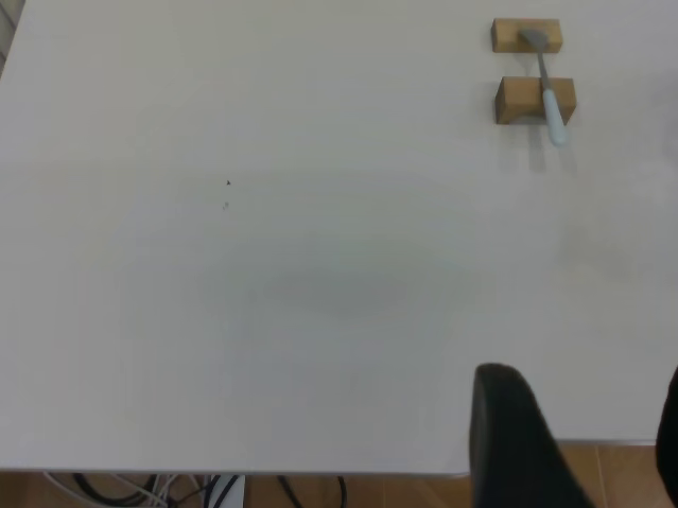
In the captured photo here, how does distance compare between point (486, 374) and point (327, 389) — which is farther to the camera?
point (327, 389)

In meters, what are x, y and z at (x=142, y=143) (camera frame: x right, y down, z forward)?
(-0.168, -0.095, 0.565)

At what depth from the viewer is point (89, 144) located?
56.4 cm

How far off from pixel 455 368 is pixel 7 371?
12.76 inches

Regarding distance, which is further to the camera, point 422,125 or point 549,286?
point 422,125

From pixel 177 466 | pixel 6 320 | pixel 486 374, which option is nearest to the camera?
pixel 486 374

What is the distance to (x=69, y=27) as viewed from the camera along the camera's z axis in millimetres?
625

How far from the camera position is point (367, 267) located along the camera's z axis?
511mm

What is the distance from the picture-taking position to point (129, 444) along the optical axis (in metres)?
0.452

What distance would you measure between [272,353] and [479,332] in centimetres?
15.5

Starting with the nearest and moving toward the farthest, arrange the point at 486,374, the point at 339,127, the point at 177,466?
the point at 486,374 < the point at 177,466 < the point at 339,127

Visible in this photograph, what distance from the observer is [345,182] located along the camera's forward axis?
0.547 metres

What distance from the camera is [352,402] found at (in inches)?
18.27

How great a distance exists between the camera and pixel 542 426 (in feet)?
0.322

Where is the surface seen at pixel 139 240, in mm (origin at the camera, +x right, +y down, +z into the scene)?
(-159, -11, 523)

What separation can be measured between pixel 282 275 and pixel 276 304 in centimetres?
2.6

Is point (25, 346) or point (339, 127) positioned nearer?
point (25, 346)

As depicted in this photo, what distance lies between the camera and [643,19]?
2.072ft

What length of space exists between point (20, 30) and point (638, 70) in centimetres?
57.6

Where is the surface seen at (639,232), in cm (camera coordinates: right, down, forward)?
(24.1, -1.7, 52.4)

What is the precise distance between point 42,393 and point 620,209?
466 mm

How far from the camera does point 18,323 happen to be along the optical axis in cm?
49.1

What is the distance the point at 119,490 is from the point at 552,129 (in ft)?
4.372
